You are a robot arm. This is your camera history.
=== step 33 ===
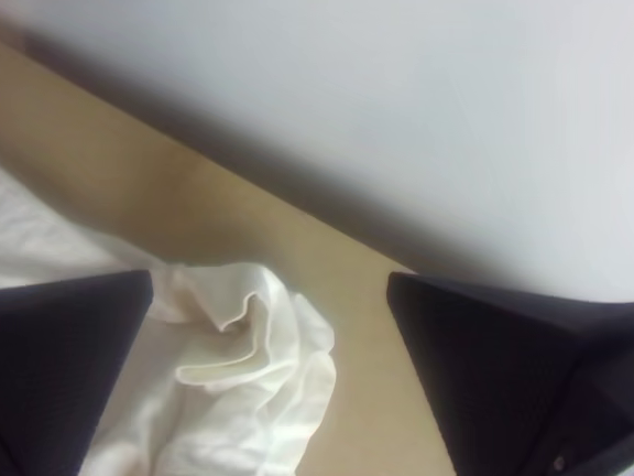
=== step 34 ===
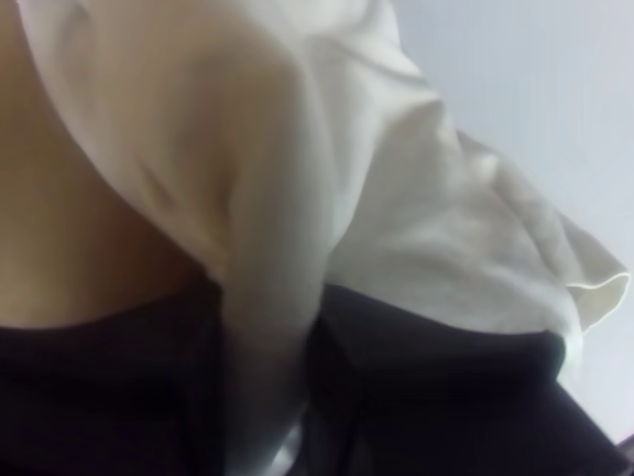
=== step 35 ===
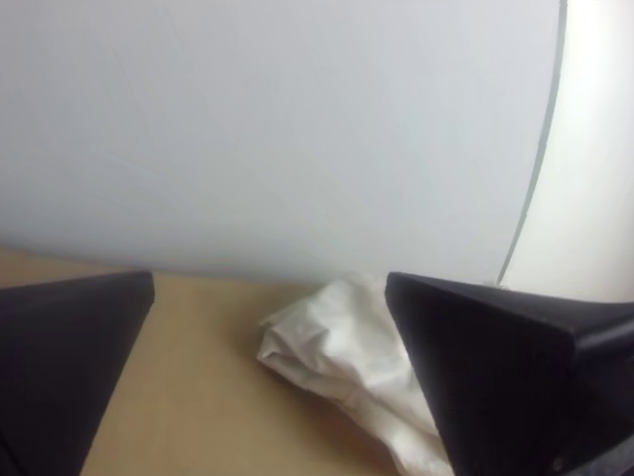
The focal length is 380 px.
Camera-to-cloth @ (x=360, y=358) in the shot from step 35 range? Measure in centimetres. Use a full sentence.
Measured from the camera, the cloth @ (x=360, y=358) in the shot from step 35 is 39.1 centimeters away.
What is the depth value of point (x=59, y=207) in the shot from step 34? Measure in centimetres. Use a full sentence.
The distance from the camera to point (x=59, y=207) in the shot from step 34 comes out to 7.5 centimeters.
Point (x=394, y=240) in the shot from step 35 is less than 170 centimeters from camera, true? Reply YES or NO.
YES.
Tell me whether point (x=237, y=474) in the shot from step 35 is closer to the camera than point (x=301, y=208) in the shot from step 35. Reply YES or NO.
YES.
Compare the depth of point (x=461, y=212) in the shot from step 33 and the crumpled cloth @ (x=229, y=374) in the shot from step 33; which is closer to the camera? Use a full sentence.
Comparing how far point (x=461, y=212) in the shot from step 33 and the crumpled cloth @ (x=229, y=374) in the shot from step 33 are from the camera, the nearer is the crumpled cloth @ (x=229, y=374) in the shot from step 33.
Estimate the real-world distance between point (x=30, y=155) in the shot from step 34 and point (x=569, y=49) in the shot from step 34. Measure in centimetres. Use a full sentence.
Measured point to point, point (x=30, y=155) in the shot from step 34 and point (x=569, y=49) in the shot from step 34 are 43.7 centimeters apart.
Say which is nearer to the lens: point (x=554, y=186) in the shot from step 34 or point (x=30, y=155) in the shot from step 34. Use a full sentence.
Between point (x=554, y=186) in the shot from step 34 and point (x=30, y=155) in the shot from step 34, the one more in the foreground is point (x=30, y=155) in the shot from step 34.
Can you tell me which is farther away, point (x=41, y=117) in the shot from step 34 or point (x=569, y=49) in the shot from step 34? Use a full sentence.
Looking at point (x=41, y=117) in the shot from step 34 and point (x=569, y=49) in the shot from step 34, the one further back is point (x=569, y=49) in the shot from step 34.
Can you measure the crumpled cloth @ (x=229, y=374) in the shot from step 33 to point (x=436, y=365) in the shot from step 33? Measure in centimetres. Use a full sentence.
The 3D distance between the crumpled cloth @ (x=229, y=374) in the shot from step 33 and point (x=436, y=365) in the shot from step 33 comes to 16.6 centimeters.
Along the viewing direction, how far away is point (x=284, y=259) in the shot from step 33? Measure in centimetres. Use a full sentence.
The estimated depth of point (x=284, y=259) in the shot from step 33 from the camera is 33.4 centimeters.
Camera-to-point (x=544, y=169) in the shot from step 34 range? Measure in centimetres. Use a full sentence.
The estimated depth of point (x=544, y=169) in the shot from step 34 from the camera is 35.0 centimeters.
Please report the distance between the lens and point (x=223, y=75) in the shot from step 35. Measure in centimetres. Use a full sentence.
Point (x=223, y=75) in the shot from step 35 is at a depth of 51.2 centimeters.
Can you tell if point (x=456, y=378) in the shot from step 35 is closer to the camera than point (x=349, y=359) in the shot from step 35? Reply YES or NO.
YES.
